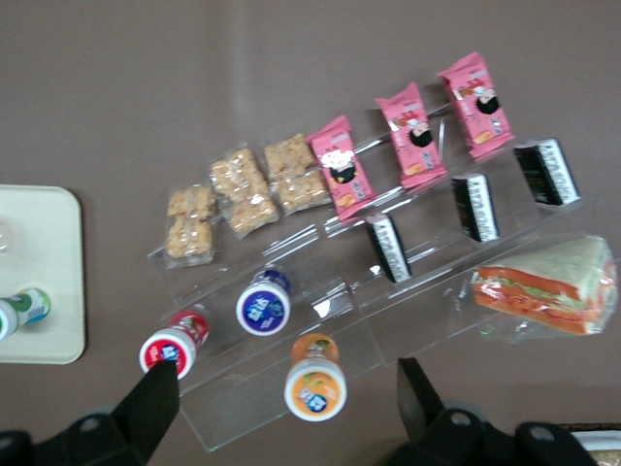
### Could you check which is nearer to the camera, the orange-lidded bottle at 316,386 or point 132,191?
The orange-lidded bottle at 316,386.

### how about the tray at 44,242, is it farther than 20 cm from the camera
Yes.

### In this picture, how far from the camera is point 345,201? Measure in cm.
48.3 cm.

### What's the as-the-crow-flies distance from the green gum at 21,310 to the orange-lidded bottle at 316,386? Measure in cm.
44.7 cm.

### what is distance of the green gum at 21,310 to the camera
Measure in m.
0.514 m.

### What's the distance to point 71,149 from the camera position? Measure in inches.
21.0 in.

